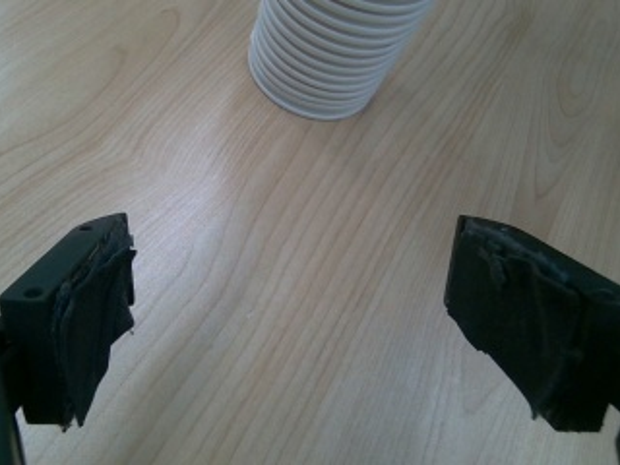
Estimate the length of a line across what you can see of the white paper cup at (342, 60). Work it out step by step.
Actual size: about 7.2 cm
Endpoints: (248, 60), (396, 60)
Size in the image = 396 - 248 = 148 px
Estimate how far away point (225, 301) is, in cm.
16.8
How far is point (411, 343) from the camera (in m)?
0.17
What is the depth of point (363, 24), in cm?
16.6
